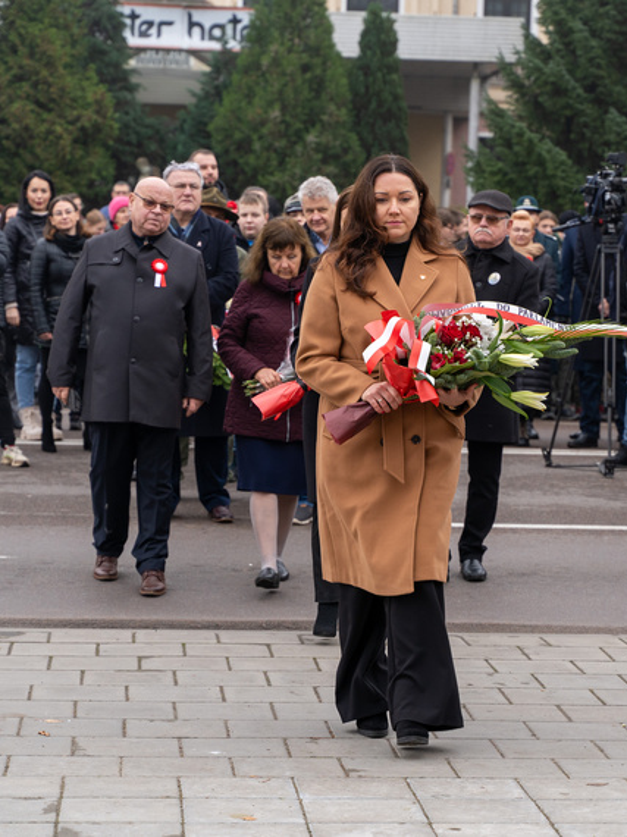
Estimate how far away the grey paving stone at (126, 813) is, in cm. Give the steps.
Endpoints: (58, 815), (180, 814)
Actual size ≈ 36.4 cm
Size in the image = √((180 − 58)² + (815 − 814)²) = 122 px
Focal length ≈ 1580 px
Distance from the camera = focal length × actual size ÷ size in the image = 1580 × 36.4 ÷ 122 = 471.4 cm
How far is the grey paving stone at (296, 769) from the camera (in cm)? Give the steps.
Endpoints: (231, 767), (343, 767)
Actual size ≈ 37.7 cm
Size in the image = 343 − 231 = 112 px
Distance from the camera = focal length × actual size ÷ size in the image = 1580 × 37.7 ÷ 112 = 531.8 cm
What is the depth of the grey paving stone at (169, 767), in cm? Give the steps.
Endpoints: (120, 767), (230, 766)
Actual size ≈ 36.4 cm
Size in the image = √((230 − 120)² + (767 − 766)²) = 110 px
Distance from the camera = focal length × actual size ÷ size in the image = 1580 × 36.4 ÷ 110 = 522.8 cm
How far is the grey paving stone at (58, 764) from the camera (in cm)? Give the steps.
Endpoints: (9, 764), (119, 766)
Actual size ≈ 36.1 cm
Size in the image = √((119 − 9)² + (766 − 764)²) = 110 px
Distance from the camera = focal length × actual size ÷ size in the image = 1580 × 36.1 ÷ 110 = 518.5 cm
